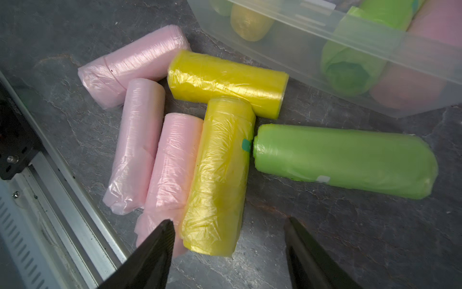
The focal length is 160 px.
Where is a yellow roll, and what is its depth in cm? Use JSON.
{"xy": [220, 174], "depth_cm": 14.6}
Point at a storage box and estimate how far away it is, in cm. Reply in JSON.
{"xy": [374, 42], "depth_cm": 10.8}
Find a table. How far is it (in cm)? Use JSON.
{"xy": [325, 225], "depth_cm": 17.0}
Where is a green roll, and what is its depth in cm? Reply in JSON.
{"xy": [344, 159], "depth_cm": 14.1}
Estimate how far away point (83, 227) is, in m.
0.218
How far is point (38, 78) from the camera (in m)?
0.282
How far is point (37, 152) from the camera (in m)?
0.253
